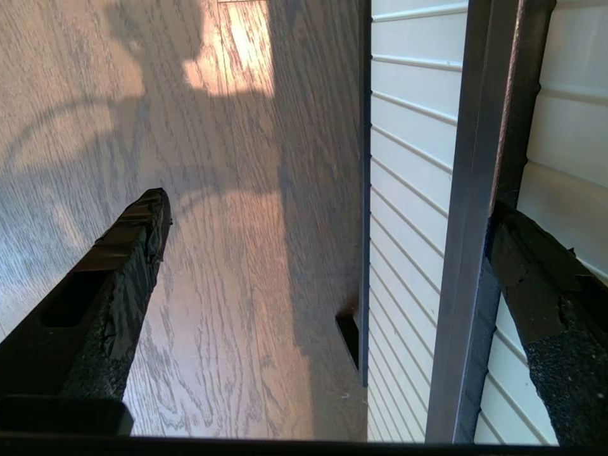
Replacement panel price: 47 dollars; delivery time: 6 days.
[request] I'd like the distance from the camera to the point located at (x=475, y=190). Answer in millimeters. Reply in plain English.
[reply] Along the camera's viewing axis, the point located at (x=475, y=190) is 131 millimetres out.
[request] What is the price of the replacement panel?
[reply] 47 dollars
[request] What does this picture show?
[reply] Two dark gripper fingers are seen over a wood-grain surface with shadows on it, next to white ridged panels with a dark metal frame.
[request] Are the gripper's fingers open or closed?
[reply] Open, spread apart
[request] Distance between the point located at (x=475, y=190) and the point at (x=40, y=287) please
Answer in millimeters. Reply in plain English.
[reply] The real-world distance between the point located at (x=475, y=190) and the point at (x=40, y=287) is approximately 419 millimetres.
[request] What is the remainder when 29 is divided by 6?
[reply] The remainder is 5, because 6 times 4 is 24.
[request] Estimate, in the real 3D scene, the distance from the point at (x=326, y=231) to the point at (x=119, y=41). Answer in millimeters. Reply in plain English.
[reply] The 3D distance between the point at (x=326, y=231) and the point at (x=119, y=41) comes to 255 millimetres.
